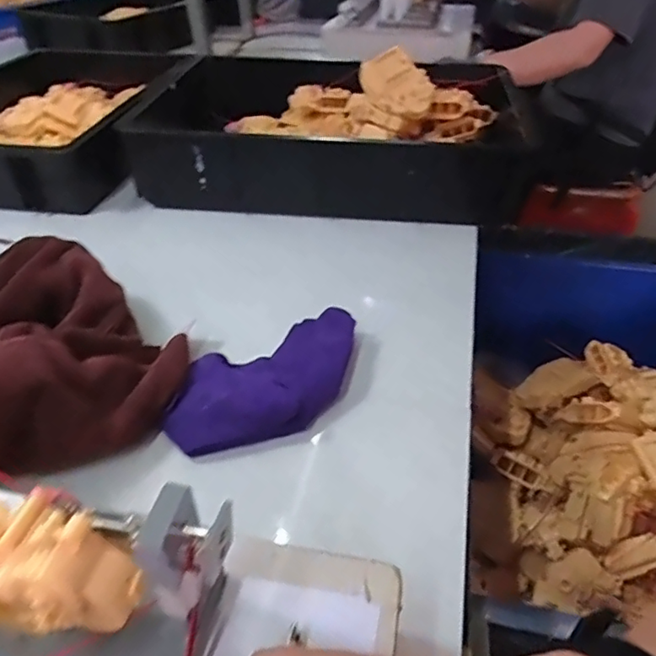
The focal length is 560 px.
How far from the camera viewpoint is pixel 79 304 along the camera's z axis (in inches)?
18.04

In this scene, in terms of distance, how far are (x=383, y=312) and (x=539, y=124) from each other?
967 mm

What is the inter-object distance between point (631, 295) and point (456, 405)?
469 mm

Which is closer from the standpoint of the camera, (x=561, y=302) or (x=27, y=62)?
(x=561, y=302)

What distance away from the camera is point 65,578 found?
19.5cm

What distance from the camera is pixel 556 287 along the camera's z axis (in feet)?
2.555

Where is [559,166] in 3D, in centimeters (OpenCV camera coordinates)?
(54.9, -38.3, 132.4)

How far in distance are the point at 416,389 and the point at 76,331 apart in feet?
0.911

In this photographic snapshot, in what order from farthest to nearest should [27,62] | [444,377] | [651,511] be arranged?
[27,62]
[651,511]
[444,377]

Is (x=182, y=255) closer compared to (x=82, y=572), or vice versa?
(x=82, y=572)

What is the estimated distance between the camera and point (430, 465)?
0.409 metres

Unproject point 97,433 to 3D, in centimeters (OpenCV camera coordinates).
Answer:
(-15.9, 7.3, 38.4)

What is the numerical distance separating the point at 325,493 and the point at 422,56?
108.0 centimetres

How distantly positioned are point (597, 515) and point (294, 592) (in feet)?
1.323

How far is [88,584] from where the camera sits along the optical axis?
202 millimetres

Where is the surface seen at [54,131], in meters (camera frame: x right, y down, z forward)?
(-0.372, -0.267, 0.757)

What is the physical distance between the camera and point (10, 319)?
467mm

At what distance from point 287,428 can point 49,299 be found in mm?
236

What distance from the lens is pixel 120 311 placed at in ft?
1.588

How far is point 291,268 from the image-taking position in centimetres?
61.1

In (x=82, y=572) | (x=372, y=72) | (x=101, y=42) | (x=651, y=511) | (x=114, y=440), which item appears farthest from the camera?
(x=101, y=42)

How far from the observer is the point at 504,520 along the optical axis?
2.053ft

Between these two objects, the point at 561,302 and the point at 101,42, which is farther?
the point at 101,42
